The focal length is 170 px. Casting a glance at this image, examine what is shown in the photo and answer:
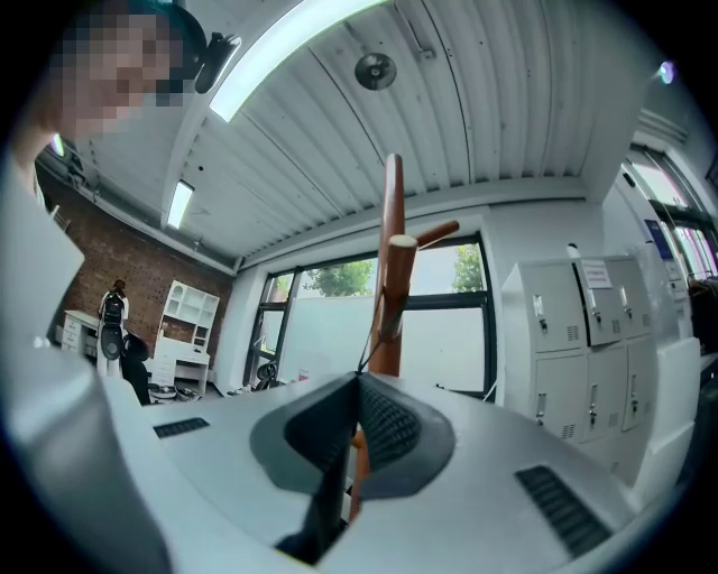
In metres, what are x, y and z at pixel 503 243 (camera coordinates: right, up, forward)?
(1.177, 0.362, 1.141)

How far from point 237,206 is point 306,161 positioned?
1330 mm

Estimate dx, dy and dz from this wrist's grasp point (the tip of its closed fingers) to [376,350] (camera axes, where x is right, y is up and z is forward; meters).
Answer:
(0.021, -0.006, 0.046)

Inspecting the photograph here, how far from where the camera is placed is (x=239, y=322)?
8.852 ft

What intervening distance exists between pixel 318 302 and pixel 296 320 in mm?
459

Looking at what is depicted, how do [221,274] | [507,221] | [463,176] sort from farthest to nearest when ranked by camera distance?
[221,274], [463,176], [507,221]

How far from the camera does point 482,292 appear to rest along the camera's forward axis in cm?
131.8

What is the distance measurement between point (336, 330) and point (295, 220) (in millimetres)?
1583

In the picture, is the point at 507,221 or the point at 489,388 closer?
the point at 489,388

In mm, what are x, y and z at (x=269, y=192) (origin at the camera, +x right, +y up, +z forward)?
(-1086, 1129, 1707)

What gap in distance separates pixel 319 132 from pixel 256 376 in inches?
143.23

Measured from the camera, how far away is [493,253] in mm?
1154

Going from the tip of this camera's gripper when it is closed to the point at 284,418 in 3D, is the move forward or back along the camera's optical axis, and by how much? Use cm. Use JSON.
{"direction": "back", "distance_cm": 4.4}

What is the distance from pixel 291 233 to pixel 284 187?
90.0 cm

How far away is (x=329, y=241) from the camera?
7.128ft

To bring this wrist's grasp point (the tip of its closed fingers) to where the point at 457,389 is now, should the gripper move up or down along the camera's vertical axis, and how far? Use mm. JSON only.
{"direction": "down", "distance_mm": 807}

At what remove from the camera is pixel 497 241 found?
3.809 ft

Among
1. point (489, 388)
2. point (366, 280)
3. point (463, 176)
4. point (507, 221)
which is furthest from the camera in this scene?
point (366, 280)

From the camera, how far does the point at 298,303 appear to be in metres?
2.480

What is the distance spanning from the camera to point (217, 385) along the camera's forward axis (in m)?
2.500

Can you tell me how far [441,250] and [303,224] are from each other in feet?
6.053

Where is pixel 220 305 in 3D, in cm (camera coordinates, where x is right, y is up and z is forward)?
(-314.9, -40.8, 312.8)

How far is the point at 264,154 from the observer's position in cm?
125.4

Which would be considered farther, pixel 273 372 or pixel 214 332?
pixel 214 332

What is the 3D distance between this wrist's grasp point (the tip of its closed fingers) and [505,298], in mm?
1235

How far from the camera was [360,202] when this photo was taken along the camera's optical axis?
180.3 centimetres

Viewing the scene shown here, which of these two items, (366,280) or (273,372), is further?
(366,280)
